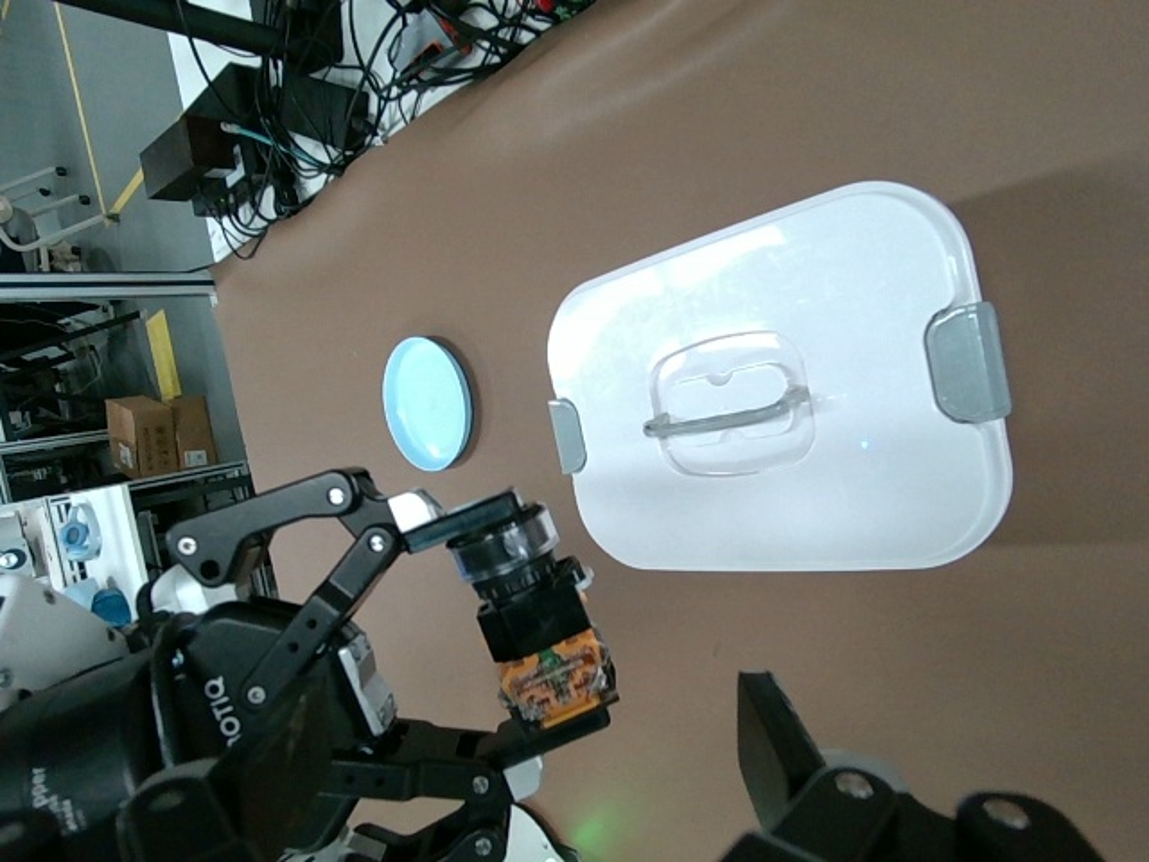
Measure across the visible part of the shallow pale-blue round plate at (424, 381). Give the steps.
Actual size ~ 18.2 cm
Opposite edges: (427, 340), (427, 469)
Size in the image = 469 - 340 = 129 px
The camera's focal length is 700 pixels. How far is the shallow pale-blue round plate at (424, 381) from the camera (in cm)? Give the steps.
Depth = focal length * actual size / size in the image = 700 * 18.2 / 129 = 98.8 cm
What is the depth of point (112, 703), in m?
0.194
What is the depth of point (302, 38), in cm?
100.1
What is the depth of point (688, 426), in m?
0.506
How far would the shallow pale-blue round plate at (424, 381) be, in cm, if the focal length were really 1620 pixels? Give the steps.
Depth = focal length * actual size / size in the image = 1620 * 18.2 / 129 = 228.6 cm
